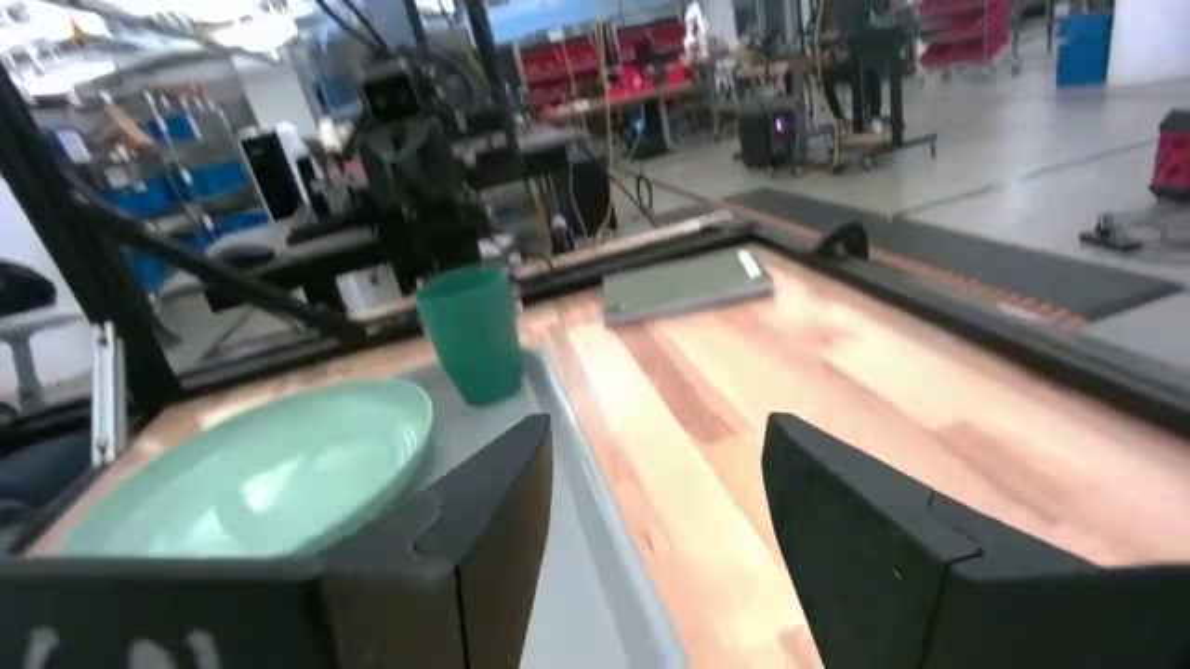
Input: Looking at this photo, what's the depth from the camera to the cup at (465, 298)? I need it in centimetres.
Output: 48.0cm
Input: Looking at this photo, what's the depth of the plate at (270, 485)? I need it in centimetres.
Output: 47.1cm
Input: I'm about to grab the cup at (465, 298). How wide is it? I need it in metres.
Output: 0.069m
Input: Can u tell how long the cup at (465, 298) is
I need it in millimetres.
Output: 126mm
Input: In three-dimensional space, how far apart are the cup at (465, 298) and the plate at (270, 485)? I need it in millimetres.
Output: 213mm
